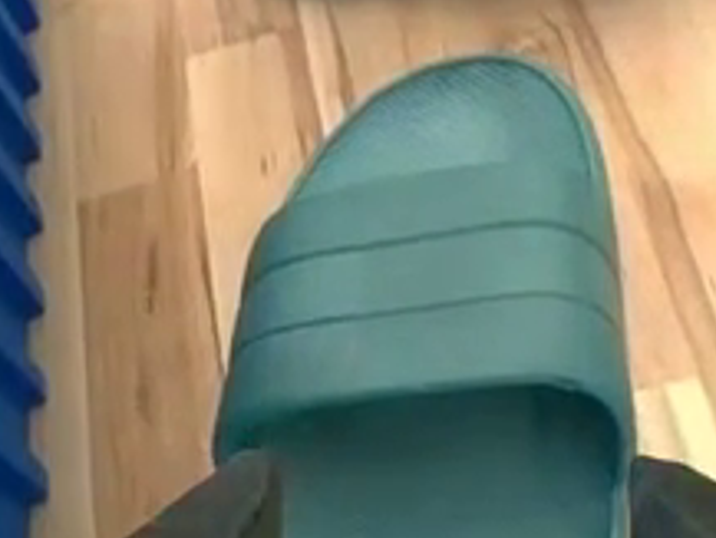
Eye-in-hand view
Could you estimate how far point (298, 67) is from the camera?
377 mm

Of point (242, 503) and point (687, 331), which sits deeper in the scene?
point (687, 331)

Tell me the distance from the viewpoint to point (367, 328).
251 mm

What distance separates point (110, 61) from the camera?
401 mm

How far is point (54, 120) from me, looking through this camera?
392 mm

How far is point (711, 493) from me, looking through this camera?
94 mm

